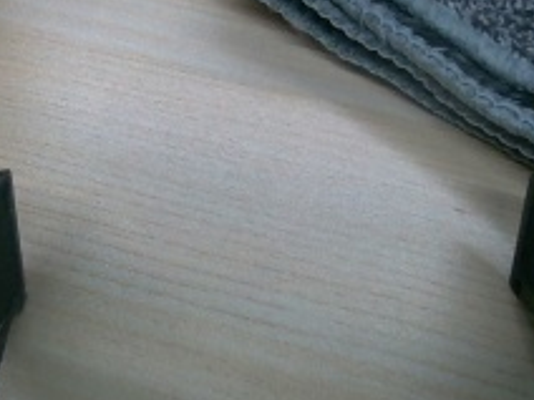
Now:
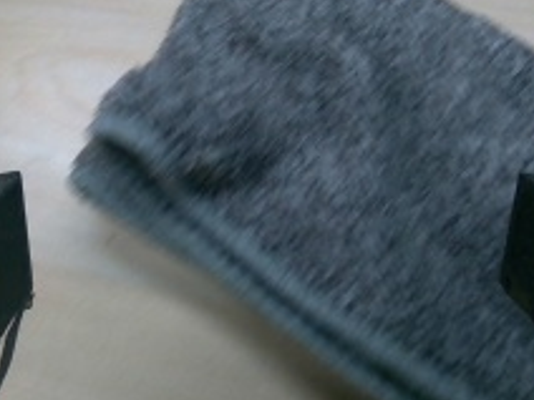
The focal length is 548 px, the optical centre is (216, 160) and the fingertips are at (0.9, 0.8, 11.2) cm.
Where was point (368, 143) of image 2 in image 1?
out of view
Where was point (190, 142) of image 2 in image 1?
out of view
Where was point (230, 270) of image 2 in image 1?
[431, 53]
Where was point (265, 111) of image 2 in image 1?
out of view
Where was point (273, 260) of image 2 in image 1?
[488, 41]
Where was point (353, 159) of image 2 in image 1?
out of view
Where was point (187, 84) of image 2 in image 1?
out of view
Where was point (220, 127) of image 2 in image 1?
out of view
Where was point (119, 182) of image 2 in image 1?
out of view
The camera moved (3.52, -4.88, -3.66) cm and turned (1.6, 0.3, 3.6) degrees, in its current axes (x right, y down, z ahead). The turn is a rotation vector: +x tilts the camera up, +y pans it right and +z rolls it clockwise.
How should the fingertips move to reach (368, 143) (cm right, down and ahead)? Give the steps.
Same point in image 1: out of view, so can't triangulate
Depth ≈ 15.0 cm
Right of the camera = (x − centre x) × depth ÷ focal length = (368 − 216) × 15.0 ÷ 548 = 4.2 cm
Down from the camera = (y − centre y) × depth ÷ focal length = (143 − 160) × 15.0 ÷ 548 = -0.5 cm
From the fingertips = (right, down, depth) − fingertips = (4.2, -0.5, 15.0) − (0.9, 0.8, 11.2) = (3.3, -1.3, 3.8) cm
Between the fingers? no
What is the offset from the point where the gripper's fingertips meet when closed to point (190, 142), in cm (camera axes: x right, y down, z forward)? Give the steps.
Same point in image 1: out of view, so can't triangulate
Depth ≈ 14.3 cm
Right of the camera = (x − centre x) × depth ÷ focal length = (190 − 216) × 14.3 ÷ 548 = -0.7 cm
Down from the camera = (y − centre y) × depth ÷ focal length = (142 − 160) × 14.3 ÷ 548 = -0.5 cm
From the fingertips = (right, down, depth) − fingertips = (-0.7, -0.5, 14.3) − (0.9, 0.8, 11.2) = (-1.6, -1.3, 3.1) cm
Between the fingers? no
